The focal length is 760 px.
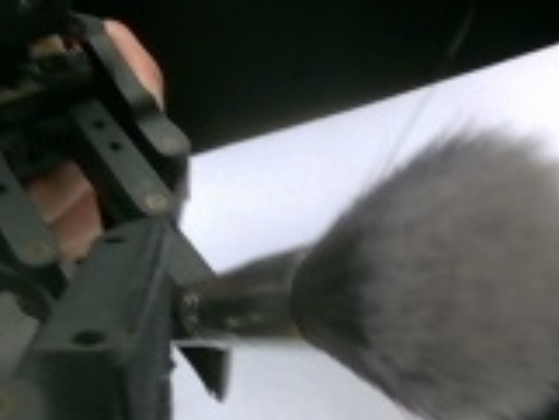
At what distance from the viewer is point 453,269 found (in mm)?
61

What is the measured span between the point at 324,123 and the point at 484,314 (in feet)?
1.614

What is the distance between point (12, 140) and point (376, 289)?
172mm

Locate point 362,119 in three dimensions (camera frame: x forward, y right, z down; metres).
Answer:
(0.536, 0.058, -0.063)

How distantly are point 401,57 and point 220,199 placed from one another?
0.485m

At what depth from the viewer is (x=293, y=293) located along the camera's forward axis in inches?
3.35

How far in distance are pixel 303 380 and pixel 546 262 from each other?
10.39 inches

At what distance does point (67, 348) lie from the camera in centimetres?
7.5

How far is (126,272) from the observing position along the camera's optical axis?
0.305ft

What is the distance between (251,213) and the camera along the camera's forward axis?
0.454m

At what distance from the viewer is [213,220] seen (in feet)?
1.500

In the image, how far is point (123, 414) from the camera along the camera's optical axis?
0.076 metres

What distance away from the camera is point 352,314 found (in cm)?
6.8

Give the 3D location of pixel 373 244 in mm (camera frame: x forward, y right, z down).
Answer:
(65, 8, 3)

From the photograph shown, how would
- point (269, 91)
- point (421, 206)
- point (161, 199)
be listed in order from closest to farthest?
1. point (421, 206)
2. point (161, 199)
3. point (269, 91)

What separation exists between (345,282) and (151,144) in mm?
143

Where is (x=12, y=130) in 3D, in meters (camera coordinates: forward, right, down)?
(0.213, -0.076, -0.023)

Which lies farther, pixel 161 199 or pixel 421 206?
pixel 161 199

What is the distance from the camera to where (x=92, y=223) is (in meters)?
0.242

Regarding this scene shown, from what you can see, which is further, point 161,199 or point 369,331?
point 161,199

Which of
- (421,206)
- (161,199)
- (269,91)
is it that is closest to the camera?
(421,206)
